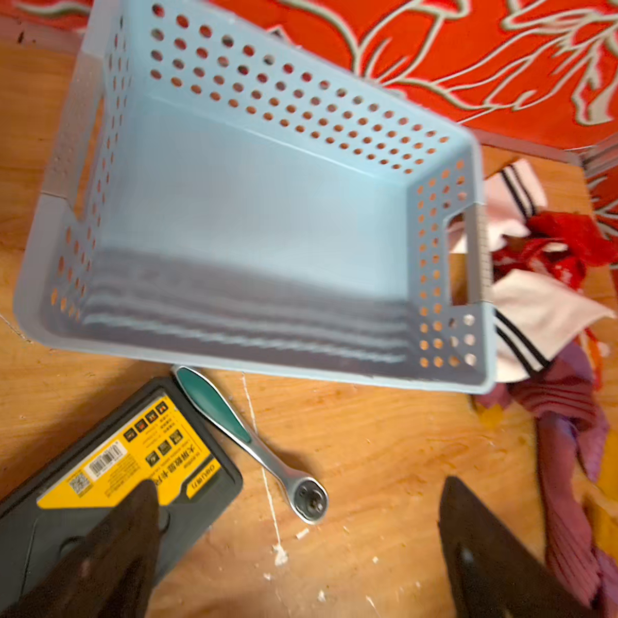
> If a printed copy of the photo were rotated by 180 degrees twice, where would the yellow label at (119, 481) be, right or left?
left
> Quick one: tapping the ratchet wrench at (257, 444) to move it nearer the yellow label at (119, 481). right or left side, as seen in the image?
right
